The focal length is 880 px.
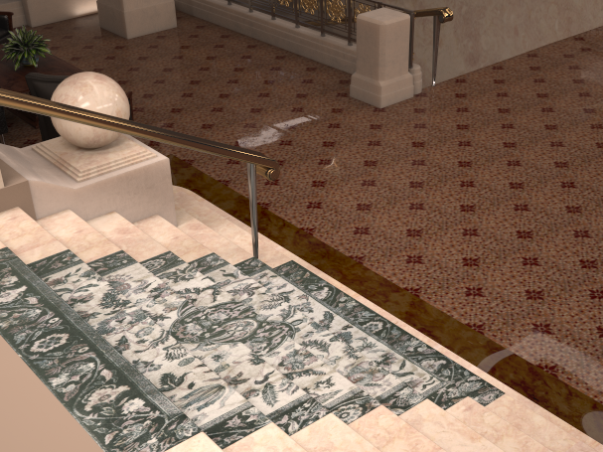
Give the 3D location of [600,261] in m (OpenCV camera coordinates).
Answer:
(2.03, 0.25, 5.97)

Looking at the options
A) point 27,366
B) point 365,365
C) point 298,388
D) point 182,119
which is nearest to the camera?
point 27,366

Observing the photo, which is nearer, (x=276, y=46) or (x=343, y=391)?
(x=343, y=391)

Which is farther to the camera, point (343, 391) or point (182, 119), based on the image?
point (182, 119)

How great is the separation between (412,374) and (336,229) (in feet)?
6.93

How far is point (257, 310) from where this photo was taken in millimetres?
4777

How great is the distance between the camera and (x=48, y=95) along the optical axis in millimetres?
7078

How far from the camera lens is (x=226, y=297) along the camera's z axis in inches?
184

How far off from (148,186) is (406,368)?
215 cm

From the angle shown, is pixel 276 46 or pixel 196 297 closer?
pixel 196 297

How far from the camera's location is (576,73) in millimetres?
9174

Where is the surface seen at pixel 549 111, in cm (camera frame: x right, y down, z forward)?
(232, -106, 829)

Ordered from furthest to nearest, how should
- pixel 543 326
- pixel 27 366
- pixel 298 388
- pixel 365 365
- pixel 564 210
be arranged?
pixel 564 210 > pixel 543 326 > pixel 365 365 > pixel 298 388 > pixel 27 366

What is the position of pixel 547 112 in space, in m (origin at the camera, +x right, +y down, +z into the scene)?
(2.29, -1.05, 8.27)

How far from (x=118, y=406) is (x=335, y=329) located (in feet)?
5.83

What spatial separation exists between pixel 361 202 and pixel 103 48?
4915 millimetres

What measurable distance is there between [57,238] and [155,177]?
89 cm

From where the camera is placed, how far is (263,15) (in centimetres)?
1045

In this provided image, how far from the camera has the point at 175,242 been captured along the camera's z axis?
17.9 ft

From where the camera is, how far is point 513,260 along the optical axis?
19.7 ft

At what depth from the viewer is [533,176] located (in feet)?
23.4

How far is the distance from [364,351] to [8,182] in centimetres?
228

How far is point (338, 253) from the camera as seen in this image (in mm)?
6155
